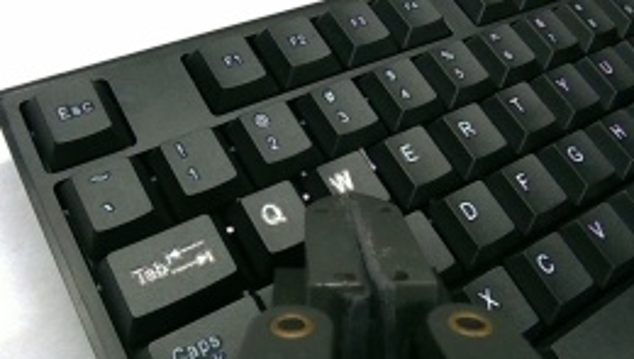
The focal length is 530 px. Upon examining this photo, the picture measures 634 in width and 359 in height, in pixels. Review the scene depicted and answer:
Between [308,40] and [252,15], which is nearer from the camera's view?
[308,40]

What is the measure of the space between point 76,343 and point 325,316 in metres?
0.067

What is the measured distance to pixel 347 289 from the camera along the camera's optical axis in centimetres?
7.3

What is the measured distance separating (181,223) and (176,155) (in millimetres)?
15

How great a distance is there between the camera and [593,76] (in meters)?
0.156

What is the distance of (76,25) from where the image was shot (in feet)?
0.493

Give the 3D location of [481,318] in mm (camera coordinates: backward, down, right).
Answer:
(-67, 18, 21)

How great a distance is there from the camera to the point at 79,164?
110mm

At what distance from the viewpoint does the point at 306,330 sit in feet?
0.214

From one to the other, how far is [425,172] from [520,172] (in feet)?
0.083

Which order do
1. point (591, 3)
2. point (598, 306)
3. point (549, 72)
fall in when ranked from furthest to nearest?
point (591, 3), point (549, 72), point (598, 306)

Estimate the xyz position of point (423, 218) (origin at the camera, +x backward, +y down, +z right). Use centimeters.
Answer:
(-11.7, 0.9, 2.3)

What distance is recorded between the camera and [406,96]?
132mm

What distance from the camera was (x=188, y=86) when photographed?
0.126 meters

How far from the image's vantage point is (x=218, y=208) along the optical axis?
0.112 metres

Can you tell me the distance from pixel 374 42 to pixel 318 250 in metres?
0.076

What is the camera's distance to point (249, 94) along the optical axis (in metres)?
0.126

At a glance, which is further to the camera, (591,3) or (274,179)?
(591,3)

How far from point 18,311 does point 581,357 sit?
119 mm

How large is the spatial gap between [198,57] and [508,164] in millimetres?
82

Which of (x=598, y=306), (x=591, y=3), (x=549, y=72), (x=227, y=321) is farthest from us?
(x=591, y=3)

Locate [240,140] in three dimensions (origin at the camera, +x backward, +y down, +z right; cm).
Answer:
(-12.0, -0.9, -1.8)

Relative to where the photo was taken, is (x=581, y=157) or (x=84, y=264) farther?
(x=581, y=157)
